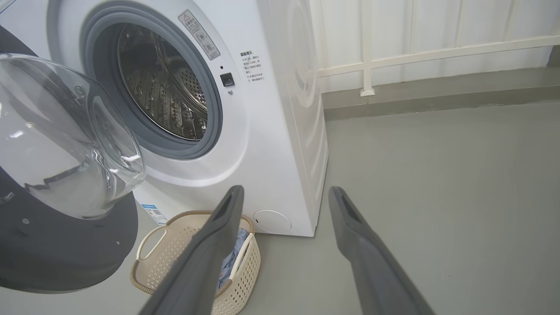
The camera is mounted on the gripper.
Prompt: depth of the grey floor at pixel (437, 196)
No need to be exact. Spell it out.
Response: six hundred three millimetres

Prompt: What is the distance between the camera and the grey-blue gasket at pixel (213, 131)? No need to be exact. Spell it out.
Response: four hundred fifty-eight millimetres

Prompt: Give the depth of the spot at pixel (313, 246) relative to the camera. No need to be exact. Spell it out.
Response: five hundred seventy-eight millimetres

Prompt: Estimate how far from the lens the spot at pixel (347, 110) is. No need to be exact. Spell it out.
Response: one thousand seventy millimetres

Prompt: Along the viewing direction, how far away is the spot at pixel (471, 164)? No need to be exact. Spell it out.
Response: six hundred sixty-five millimetres

